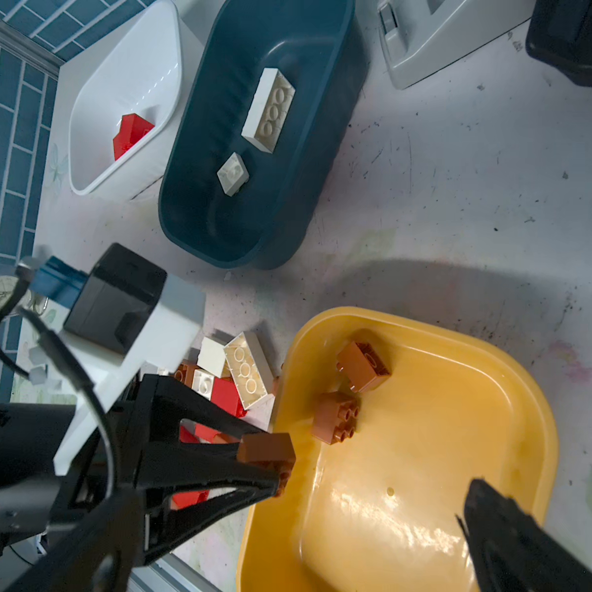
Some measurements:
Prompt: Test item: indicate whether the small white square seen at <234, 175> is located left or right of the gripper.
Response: Left for the small white square seen at <234, 175>.

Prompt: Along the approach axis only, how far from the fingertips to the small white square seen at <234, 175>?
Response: Still 332 mm.

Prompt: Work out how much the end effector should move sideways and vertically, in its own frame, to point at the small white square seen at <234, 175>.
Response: The gripper should go 64 mm to the left and 45 mm up.

